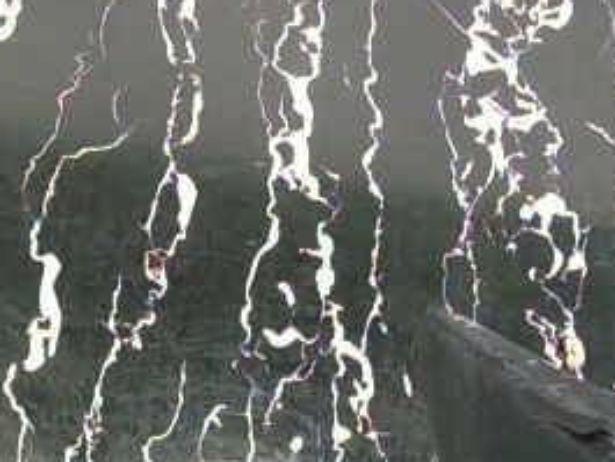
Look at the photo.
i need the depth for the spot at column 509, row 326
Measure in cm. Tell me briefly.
About 45 cm from the camera.
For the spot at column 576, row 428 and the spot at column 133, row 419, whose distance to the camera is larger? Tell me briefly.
The spot at column 133, row 419, I'd say.
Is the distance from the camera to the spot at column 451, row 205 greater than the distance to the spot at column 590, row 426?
yes
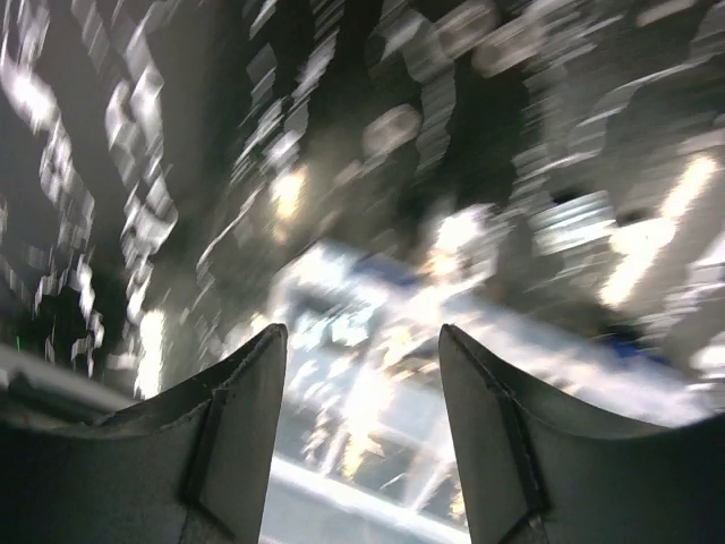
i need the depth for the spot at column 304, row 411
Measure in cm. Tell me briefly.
About 27 cm from the camera.
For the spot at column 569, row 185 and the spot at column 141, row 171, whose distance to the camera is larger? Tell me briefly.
The spot at column 141, row 171, I'd say.
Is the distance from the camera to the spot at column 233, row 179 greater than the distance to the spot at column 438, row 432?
no
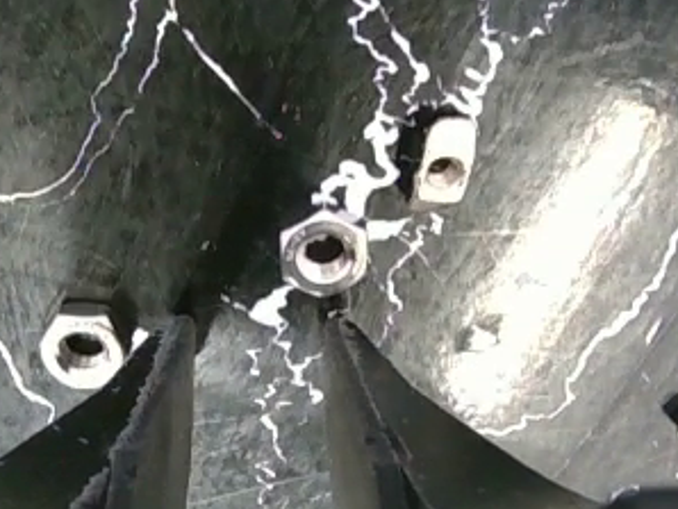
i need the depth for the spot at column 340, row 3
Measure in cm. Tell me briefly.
About 13 cm from the camera.
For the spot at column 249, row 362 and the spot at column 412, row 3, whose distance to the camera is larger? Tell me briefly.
The spot at column 249, row 362, I'd say.
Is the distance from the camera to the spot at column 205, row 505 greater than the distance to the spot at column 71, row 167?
yes
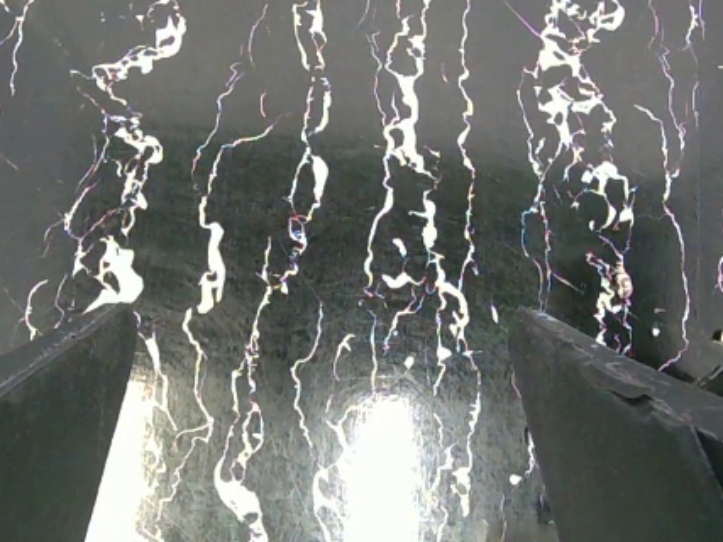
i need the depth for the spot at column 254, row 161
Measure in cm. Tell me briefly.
About 39 cm from the camera.
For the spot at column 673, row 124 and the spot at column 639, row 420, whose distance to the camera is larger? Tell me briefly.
The spot at column 673, row 124, I'd say.
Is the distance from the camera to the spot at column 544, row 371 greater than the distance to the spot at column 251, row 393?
no
